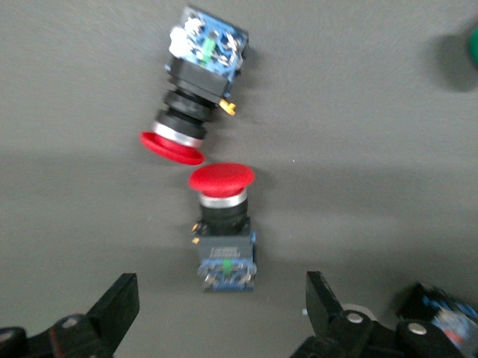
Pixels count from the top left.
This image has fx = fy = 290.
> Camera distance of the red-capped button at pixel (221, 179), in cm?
about 16.8 cm
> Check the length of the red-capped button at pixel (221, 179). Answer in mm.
about 38 mm
